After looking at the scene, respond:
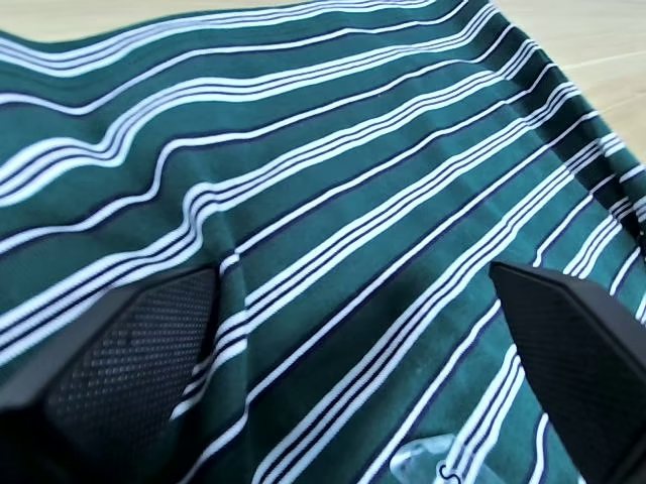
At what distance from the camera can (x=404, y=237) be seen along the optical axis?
0.130 metres

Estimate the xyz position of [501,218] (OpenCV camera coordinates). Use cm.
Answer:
(8.7, -2.0, 15.8)

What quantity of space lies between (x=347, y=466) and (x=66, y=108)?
0.160 m

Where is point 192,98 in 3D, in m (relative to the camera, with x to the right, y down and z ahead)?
(-0.056, -0.064, 0.123)

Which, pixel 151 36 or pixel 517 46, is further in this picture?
pixel 517 46

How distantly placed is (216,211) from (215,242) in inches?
0.57

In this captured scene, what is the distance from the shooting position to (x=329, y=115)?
0.475 feet

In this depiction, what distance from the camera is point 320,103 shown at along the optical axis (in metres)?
0.145

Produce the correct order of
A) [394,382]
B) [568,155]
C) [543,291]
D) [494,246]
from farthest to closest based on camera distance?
1. [568,155]
2. [494,246]
3. [394,382]
4. [543,291]

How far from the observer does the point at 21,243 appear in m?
0.094

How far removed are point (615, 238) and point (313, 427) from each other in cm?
20.0

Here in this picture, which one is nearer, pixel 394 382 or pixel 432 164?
pixel 394 382

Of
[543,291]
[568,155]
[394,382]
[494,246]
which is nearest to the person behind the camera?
[543,291]

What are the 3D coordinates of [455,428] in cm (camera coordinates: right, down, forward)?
(4.2, 5.8, 10.4)

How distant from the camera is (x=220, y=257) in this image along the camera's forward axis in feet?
0.324

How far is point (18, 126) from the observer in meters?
0.103

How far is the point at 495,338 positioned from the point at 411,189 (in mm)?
74

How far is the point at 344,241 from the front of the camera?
0.120 metres

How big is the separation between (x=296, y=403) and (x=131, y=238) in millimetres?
79

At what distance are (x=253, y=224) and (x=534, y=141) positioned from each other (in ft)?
0.612

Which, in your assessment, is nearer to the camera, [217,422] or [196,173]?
[217,422]

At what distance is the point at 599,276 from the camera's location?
158mm

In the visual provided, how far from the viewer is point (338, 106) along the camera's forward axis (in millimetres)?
149
